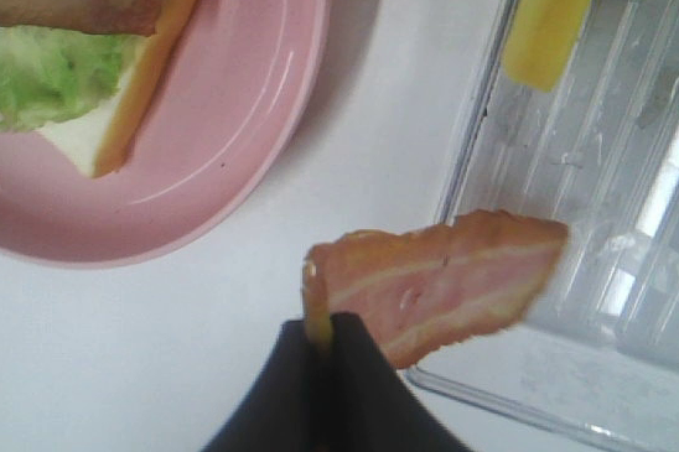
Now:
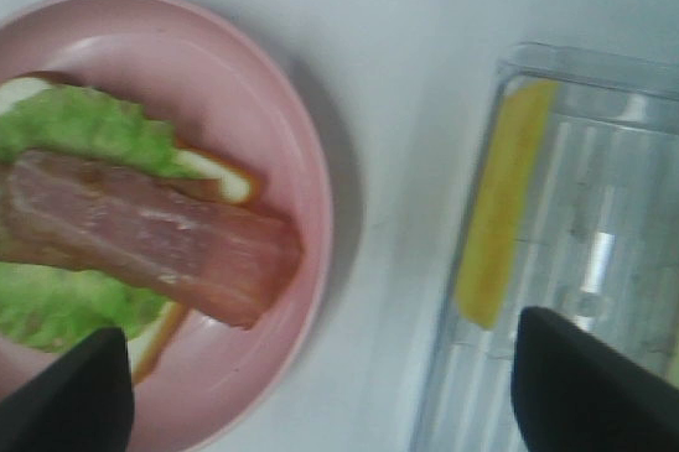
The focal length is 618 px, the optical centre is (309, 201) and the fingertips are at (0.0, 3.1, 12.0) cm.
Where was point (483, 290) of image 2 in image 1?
[545, 26]
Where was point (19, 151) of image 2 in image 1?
out of view
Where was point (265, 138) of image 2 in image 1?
out of view
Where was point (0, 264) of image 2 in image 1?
out of view
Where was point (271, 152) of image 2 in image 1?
out of view
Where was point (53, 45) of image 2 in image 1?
out of view
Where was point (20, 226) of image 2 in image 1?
out of view
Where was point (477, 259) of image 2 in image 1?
out of view
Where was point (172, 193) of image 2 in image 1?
out of view
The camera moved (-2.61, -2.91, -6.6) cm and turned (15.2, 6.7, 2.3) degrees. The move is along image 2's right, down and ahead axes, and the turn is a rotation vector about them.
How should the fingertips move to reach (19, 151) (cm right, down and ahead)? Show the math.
Same point in image 1: out of view, so can't triangulate
Depth by eye: about 27.5 cm
Right of the camera = (x - centre x) * depth / focal length = (19 - 309) * 27.5 / 618 = -12.9 cm
Down from the camera = (y - centre y) * depth / focal length = (151 - 201) * 27.5 / 618 = -2.2 cm
From the fingertips = (right, down, depth) - fingertips = (-12.9, -2.2, 27.5) - (0.0, 3.1, 12.0) = (-12.9, -5.3, 15.5) cm
Between the fingers? no
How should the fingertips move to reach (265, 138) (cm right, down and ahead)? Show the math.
Same point in image 1: out of view, so can't triangulate
Depth by eye: about 28.1 cm
Right of the camera = (x - centre x) * depth / focal length = (265 - 309) * 28.1 / 618 = -2.0 cm
Down from the camera = (y - centre y) * depth / focal length = (138 - 201) * 28.1 / 618 = -2.9 cm
From the fingertips = (right, down, depth) - fingertips = (-2.0, -2.9, 28.1) - (0.0, 3.1, 12.0) = (-2.0, -6.0, 16.1) cm
Between the fingers? no
